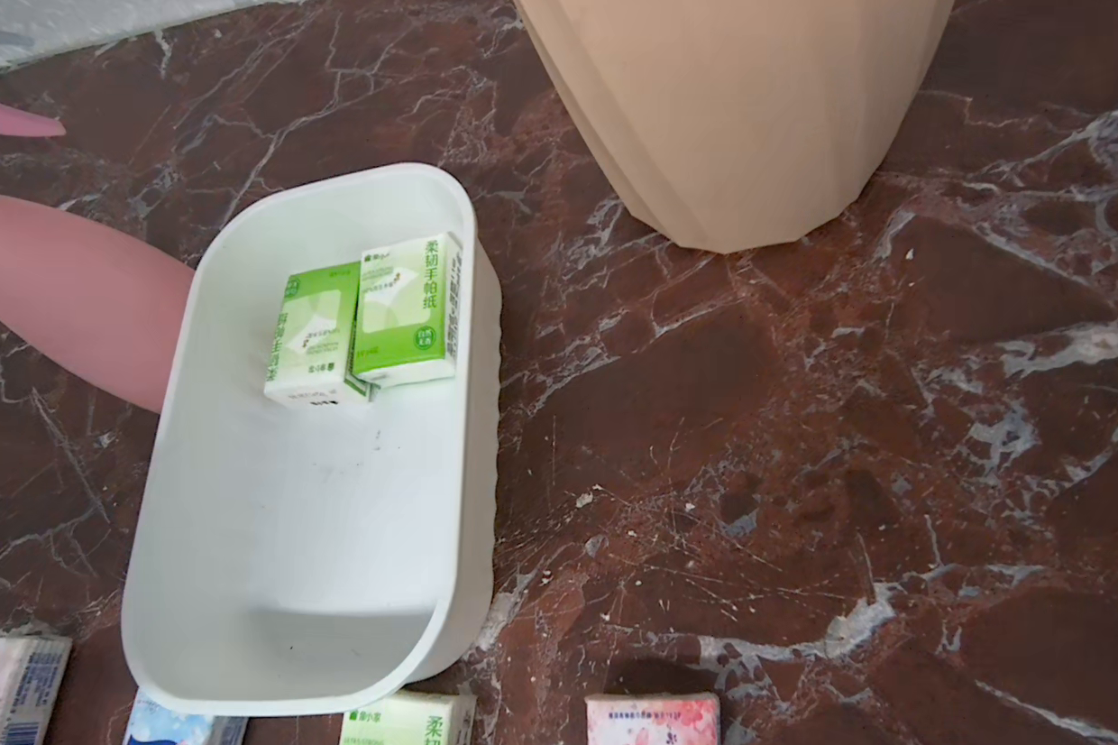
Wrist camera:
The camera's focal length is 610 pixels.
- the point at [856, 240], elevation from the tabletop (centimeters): 0
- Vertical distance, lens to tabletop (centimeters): 29
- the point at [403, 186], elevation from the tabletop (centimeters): 6
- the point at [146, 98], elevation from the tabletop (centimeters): 0
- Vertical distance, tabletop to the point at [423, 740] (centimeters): 3
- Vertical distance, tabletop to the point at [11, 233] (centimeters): 12
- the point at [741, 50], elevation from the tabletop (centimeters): 13
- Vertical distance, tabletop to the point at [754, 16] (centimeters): 15
